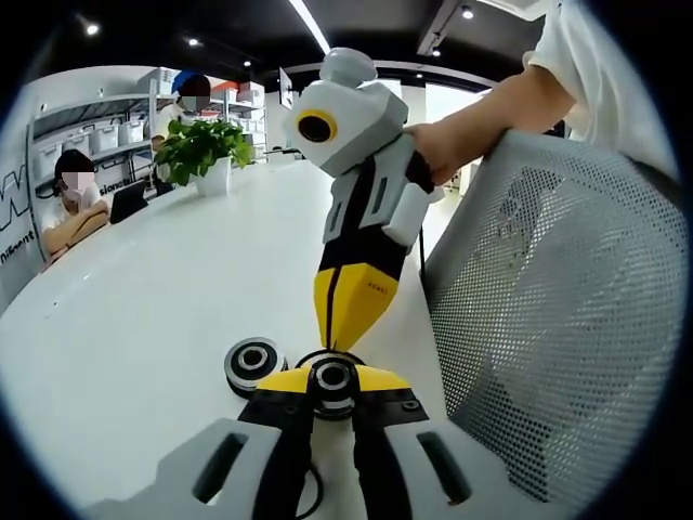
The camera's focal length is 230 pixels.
Operator: If you stretched a string from the small metal wheel located at column 331, row 377 straight to the potted plant located at column 206, row 152, how long would it be in centimeters?
Robot: about 75.7 cm
Operator: If you stretched a string from the surface at column 309, row 330 straight to the surface at column 428, row 96, how long would it be in centimeters?
Robot: about 617.4 cm
Operator: If you stretched a string from the surface at column 169, row 245 straight to the surface at column 213, row 411, how long would it be in centimeters?
Robot: about 35.1 cm
Operator: If you stretched a string from the surface at column 484, row 379 straight to the surface at column 386, row 203, how long would it be in centimeters?
Robot: about 13.8 cm
